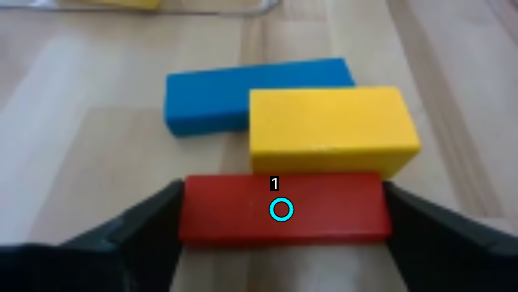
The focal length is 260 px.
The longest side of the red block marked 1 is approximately 7cm.
